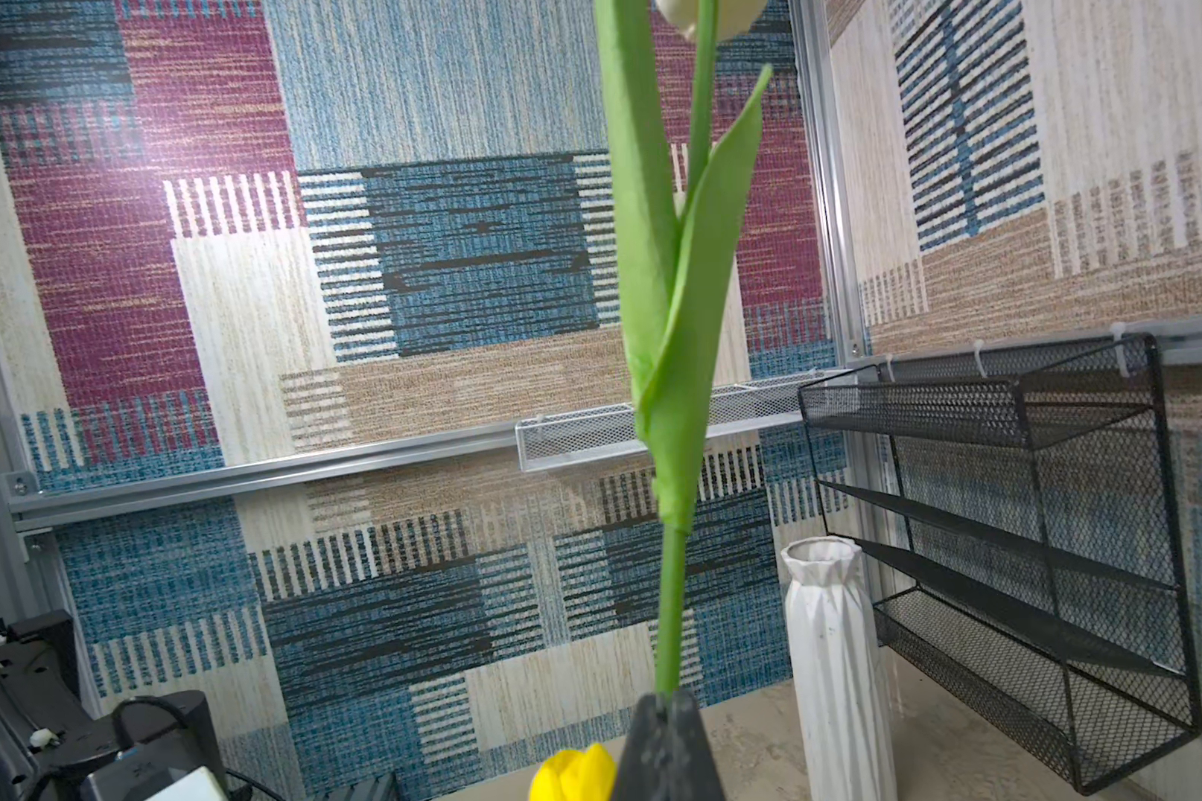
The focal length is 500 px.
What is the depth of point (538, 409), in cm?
67.5
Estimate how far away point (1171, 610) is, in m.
0.40
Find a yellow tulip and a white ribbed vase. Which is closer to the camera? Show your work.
Yellow tulip: at (571, 789), depth ≈ 12.2 cm
White ribbed vase: at (839, 677), depth ≈ 44.7 cm
Comparison: 12.2 < 44.7
Closer to the camera: yellow tulip
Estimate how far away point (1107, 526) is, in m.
0.46
